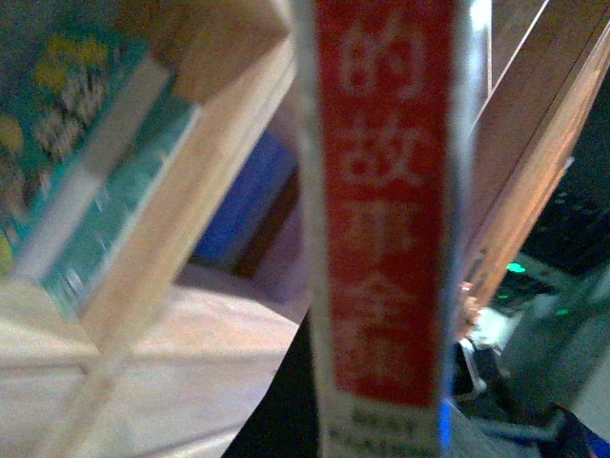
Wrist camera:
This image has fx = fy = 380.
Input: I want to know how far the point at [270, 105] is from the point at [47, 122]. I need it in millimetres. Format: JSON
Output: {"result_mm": 228}
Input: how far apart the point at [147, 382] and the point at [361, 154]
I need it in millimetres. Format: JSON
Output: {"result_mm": 404}
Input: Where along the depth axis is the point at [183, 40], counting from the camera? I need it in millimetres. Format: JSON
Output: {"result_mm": 358}
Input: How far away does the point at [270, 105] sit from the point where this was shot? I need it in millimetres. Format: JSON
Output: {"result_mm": 326}
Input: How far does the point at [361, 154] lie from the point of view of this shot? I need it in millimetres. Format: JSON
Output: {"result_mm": 46}
